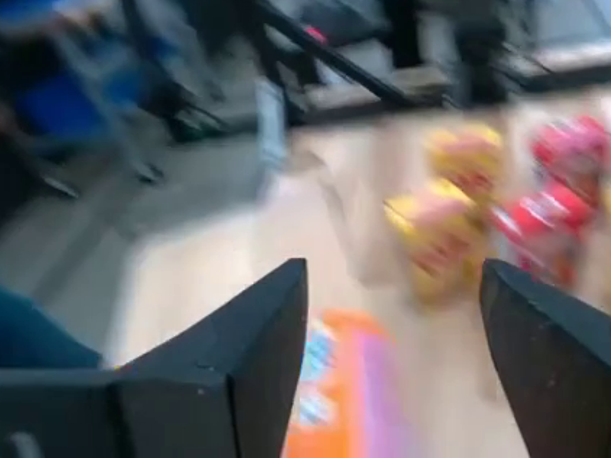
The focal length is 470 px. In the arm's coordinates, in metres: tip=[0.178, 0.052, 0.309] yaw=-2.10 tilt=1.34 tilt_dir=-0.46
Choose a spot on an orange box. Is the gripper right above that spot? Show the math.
Orange box: pixel (348, 351)
Going straight down, the gripper lands: below the picture
Error right in the picture ≈ -0.050 m
Error up in the picture ≈ 0.088 m
Picture right, in the arm's axes = (cos(yaw), sin(yaw)) = (cos(-2.10), sin(-2.10)) = (-0.505, -0.863)
Picture up, in the arm's axes = (-sin(yaw), cos(yaw)) = (0.863, -0.505)
Move = error right × picture right + error up × picture up = -0.050 × (-0.505, -0.863) + 0.088 × (0.863, -0.505) = (0.101, -0.001) m
Goal = tip + move = (0.178, 0.052) + (0.101, -0.001) = (0.279, 0.051) m
Length of the move = √(0.101² + (-0.001)²) = 0.101 m
Lined up (within 0.02 m)? 0.101 ≥ 0.02, so no
